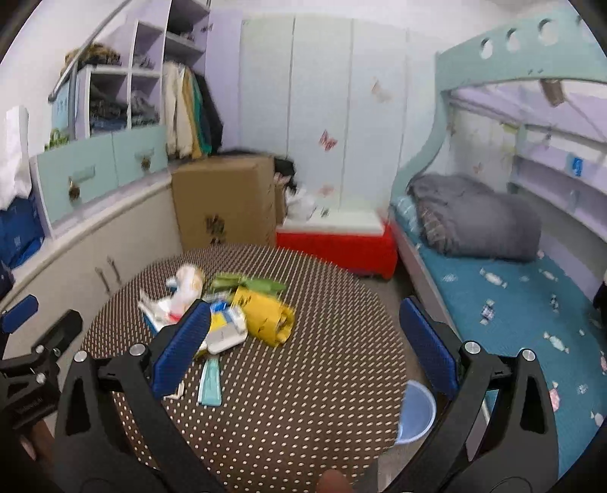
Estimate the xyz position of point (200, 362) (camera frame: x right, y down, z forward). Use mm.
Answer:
(-151, 186, 276)

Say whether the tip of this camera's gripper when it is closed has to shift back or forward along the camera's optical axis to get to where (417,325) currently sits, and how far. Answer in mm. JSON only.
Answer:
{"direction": "back", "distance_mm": 39}

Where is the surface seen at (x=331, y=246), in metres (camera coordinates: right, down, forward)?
(0.165, 0.080, 1.447)

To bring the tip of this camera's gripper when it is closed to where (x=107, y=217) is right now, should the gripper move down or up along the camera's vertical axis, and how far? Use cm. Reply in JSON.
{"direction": "up", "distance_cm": 9.6}

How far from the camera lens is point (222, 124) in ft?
4.582

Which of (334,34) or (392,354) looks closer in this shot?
(392,354)

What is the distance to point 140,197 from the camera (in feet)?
2.594

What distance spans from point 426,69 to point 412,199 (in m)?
0.976

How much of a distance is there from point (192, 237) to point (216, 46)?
1.331 metres

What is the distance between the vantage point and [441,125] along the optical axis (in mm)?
1337

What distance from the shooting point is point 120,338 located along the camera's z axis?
0.281 meters

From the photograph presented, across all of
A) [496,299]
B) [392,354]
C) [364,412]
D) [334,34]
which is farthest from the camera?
[334,34]

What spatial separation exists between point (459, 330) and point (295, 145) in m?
1.447

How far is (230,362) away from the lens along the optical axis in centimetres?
28.5

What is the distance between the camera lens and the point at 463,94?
115.9 cm

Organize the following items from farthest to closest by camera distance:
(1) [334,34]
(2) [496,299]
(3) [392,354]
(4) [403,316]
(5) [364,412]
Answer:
(1) [334,34] > (2) [496,299] > (3) [392,354] > (5) [364,412] > (4) [403,316]

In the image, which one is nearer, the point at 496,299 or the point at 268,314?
the point at 268,314

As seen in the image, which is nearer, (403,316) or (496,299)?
(403,316)

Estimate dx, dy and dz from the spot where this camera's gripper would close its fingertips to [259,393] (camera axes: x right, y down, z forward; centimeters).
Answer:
(-6.0, 16.7, 11.4)

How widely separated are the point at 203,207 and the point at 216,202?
8.0 cm

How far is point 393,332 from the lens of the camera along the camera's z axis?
0.339 metres

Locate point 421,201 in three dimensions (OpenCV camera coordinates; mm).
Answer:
(706, -194, 1292)

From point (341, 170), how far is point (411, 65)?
3.160 feet

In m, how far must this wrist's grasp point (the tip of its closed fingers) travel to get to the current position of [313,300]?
0.298

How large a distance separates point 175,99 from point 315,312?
3.998ft

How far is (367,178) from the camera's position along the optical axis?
5.256 feet

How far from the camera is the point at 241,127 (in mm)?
1481
